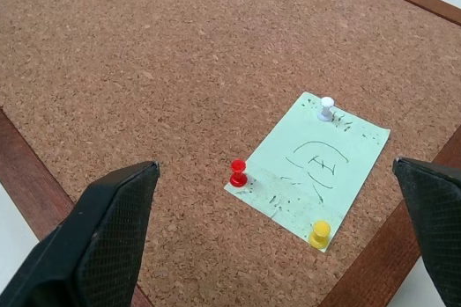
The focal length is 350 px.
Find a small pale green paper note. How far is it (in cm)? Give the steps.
Pixel: (313, 171)
Opposite edges: (268, 135), (358, 192)
Size in the image = √((358 − 268)² + (192 − 135)²) = 107 px
Real size ≈ 5.0 cm
Depth = focal length × real size ÷ size in the image = 350 × 5.0 ÷ 107 = 16.4 cm
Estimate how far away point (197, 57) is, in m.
0.21
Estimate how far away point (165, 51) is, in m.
0.21
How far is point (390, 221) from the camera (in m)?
0.15
